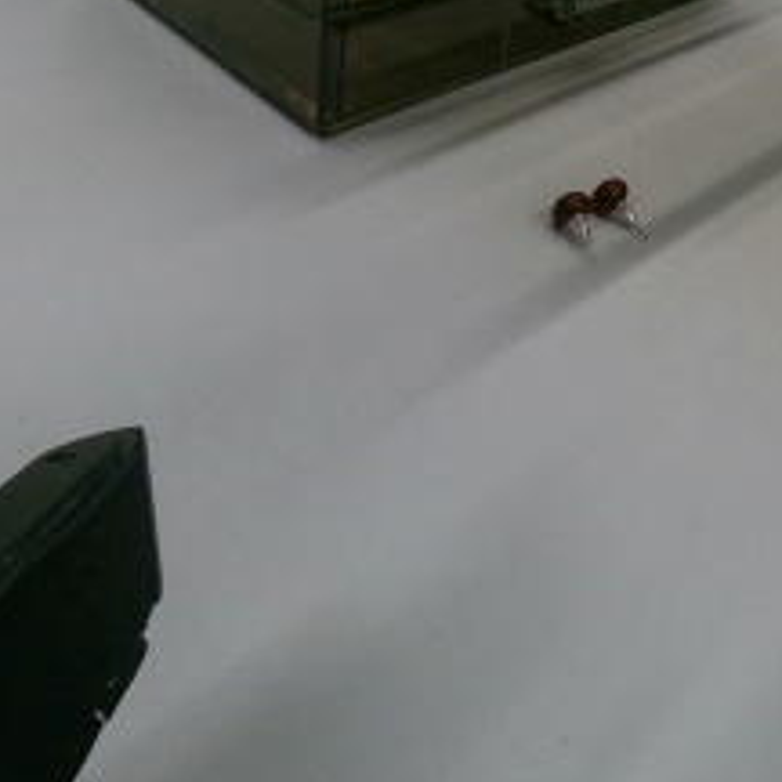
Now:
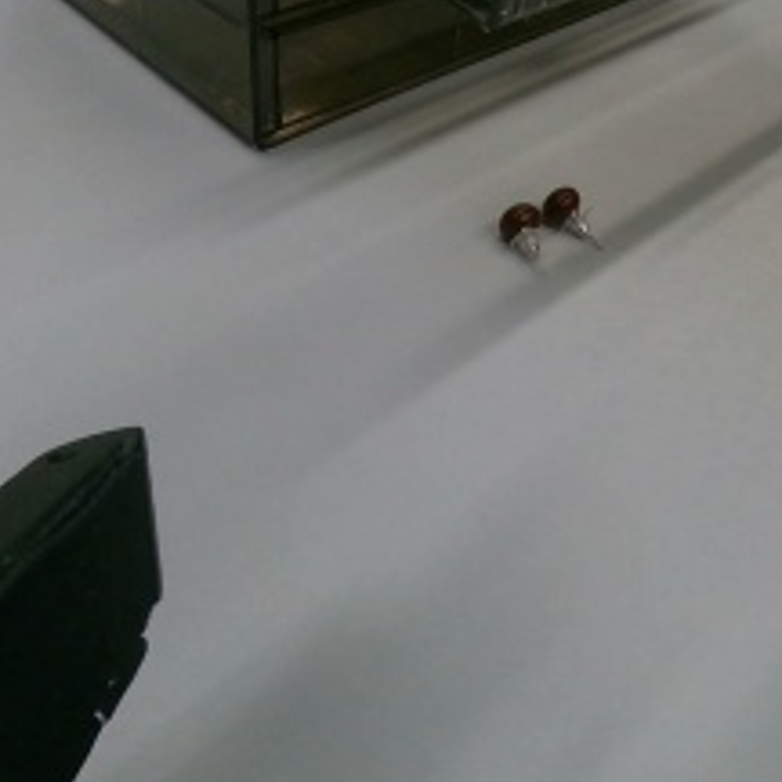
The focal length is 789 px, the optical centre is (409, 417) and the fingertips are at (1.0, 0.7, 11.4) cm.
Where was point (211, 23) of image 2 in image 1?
[283, 16]
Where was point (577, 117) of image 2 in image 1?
[620, 117]
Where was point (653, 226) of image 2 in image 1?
[697, 218]
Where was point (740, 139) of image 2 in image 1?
[775, 141]
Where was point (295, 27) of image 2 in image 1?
[362, 21]
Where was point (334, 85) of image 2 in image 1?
[394, 79]
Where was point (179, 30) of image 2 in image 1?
[247, 24]
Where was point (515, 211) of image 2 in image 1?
[567, 199]
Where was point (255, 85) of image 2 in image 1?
[321, 75]
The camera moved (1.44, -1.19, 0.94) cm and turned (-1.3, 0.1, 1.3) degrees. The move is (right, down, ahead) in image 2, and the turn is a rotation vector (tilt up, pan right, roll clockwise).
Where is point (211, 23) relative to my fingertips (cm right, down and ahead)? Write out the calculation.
Match in image 1: (283, 16)
Lens distortion: small
Corrected for the turn = (283, 16) rotated by (1.3, -0.1, -1.3) degrees = (271, -4)
Shift in x = 271 - 211 = 60 px
Pixels from centre = 271 - 409 = -138 px
Depth = (focal length * move right - pixels from centre * move ahead) / shift = (789 * 1.44 - (-138) * 0.94) / 60 = (1136.16 - (-129.72)) / 60 = 1265.88 / 60 = 21.1 cm
Right of the camera = (x - centre x) * depth / focal length = (211 - 409) * 21.1 / 789 = -5.3 cm
Down from the camera = (y - centre y) * depth / focal length = (23 - 417) * 21.1 / 789 = -10.5 cm
Offset = (right, down, depth) - fingertips = (-5.3, -10.5, 21.1) - (1.0, 0.7, 11.4) = (-6.3, -11.2, 9.7) cm
Between the fingers? no
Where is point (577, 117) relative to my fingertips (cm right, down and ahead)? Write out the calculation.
Match in image 1: (620, 117)
Lens distortion: small
Corrected for the turn = (620, 117) rotated by (1.3, -0.1, -1.3) degrees = (613, 92)
Shift in x = 613 - 577 = 36 px
Pixels from centre = 613 - 409 = 204 px
Depth = (focal length * move right - pixels from centre * move ahead) / shift = (789 * 1.44 - 204 * 0.94) / 36 = (1136.16 - 191.76) / 36 = 944.4 / 36 = 26.2 cm
Right of the camera = (x - centre x) * depth / focal length = (577 - 409) * 26.2 / 789 = 5.6 cm
Down from the camera = (y - centre y) * depth / focal length = (117 - 417) * 26.2 / 789 = -10.0 cm
Offset = (right, down, depth) - fingertips = (5.6, -10.0, 26.2) - (1.0, 0.7, 11.4) = (4.6, -10.7, 14.8) cm
Between the fingers? no
